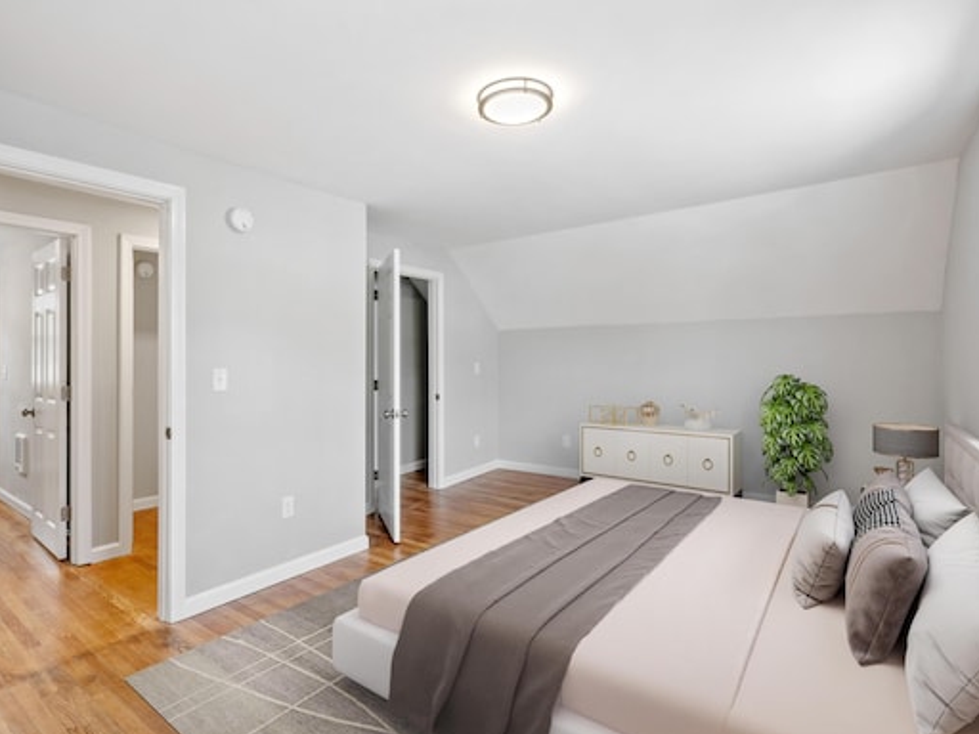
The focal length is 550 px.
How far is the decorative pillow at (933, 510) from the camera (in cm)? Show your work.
Endpoints: (909, 480), (949, 528)
Physical size ~ 23.0 cm
Apparent size = sqrt((949 - 909)**2 + (528 - 480)**2) = 62 px
Distance from the camera = focal length * physical size / apparent size = 550 * 23.0 / 62 = 204.0 cm
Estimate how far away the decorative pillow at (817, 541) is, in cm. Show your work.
Endpoints: (834, 491), (808, 608)
Physical size ~ 39.8 cm
Apparent size = sqrt((834 - 808)**2 + (608 - 491)**2) = 120 px
Distance from the camera = focal length * physical size / apparent size = 550 * 39.8 / 120 = 182.4 cm
